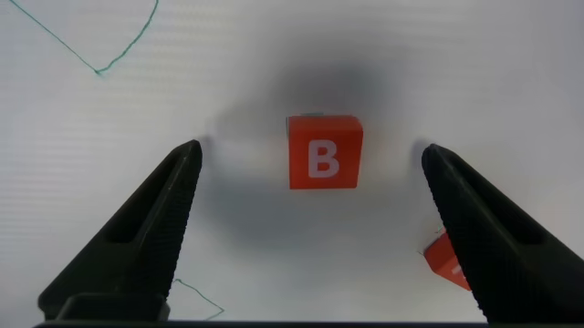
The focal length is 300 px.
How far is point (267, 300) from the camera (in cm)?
18.7
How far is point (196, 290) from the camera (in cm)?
18.1
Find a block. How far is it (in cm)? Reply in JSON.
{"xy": [325, 137], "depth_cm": 11.5}
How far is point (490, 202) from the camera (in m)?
0.094
